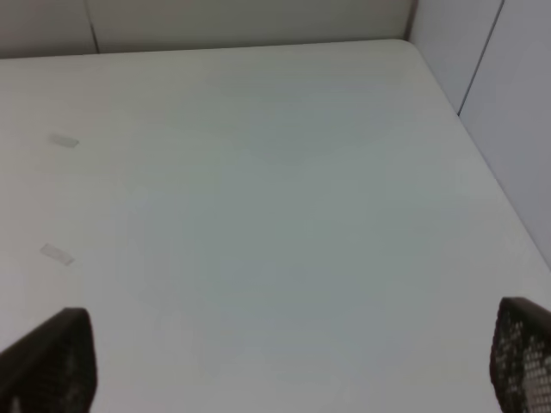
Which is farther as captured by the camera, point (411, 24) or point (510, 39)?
point (411, 24)

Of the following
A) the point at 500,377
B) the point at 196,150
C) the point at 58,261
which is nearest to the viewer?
the point at 500,377

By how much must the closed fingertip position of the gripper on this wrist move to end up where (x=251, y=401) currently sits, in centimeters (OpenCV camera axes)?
(-2.0, 10.7, 25.1)

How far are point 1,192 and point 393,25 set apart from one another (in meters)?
0.511

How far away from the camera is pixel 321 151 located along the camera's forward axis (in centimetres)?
55.0

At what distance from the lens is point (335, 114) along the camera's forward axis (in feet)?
1.947

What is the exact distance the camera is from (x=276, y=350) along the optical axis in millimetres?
398

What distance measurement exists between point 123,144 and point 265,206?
165 millimetres

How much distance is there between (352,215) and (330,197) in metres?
0.030

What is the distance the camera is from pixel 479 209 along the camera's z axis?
0.506 metres

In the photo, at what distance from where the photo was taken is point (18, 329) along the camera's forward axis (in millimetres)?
398

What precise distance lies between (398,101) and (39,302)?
43.3cm

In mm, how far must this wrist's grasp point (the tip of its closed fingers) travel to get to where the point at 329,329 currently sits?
301

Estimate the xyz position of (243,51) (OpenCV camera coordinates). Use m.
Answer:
(-0.043, -0.199, 0.669)

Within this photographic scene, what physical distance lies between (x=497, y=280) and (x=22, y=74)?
21.61 inches

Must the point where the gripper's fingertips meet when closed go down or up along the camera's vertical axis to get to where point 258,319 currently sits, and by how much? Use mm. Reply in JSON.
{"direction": "down", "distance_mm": 59}

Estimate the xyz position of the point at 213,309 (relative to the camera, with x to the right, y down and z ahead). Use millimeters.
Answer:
(-50, 81, 418)

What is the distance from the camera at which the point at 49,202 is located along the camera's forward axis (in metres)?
0.482

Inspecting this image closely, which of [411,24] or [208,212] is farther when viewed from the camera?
[411,24]

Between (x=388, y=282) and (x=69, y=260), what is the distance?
26.9cm

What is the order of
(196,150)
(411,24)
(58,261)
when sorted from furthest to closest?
(411,24)
(196,150)
(58,261)

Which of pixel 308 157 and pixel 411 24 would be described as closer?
pixel 308 157

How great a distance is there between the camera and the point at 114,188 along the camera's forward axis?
0.499 m

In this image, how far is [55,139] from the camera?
53.8 cm

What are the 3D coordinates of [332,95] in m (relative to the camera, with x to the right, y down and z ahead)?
(0.065, -0.131, 0.615)

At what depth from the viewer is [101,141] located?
0.541 meters

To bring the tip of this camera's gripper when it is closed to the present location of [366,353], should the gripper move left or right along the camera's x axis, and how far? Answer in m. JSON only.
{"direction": "right", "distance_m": 0.065}
